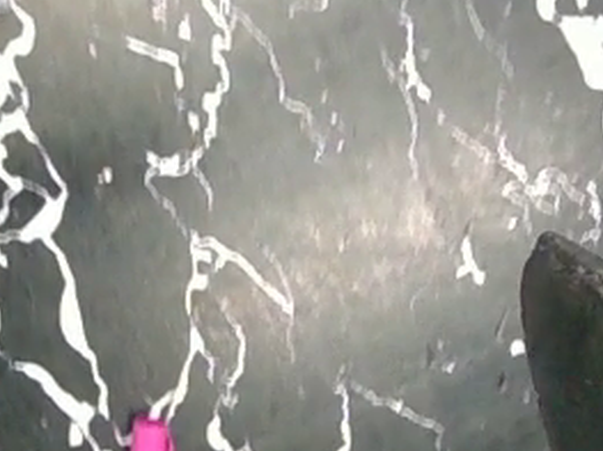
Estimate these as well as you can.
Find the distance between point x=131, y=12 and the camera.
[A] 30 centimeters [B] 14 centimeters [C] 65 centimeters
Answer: A
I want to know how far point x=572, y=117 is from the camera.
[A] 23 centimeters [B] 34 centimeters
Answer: B
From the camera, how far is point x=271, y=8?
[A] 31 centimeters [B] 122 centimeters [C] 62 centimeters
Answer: A
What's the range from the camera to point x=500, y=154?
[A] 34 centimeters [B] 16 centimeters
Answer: A
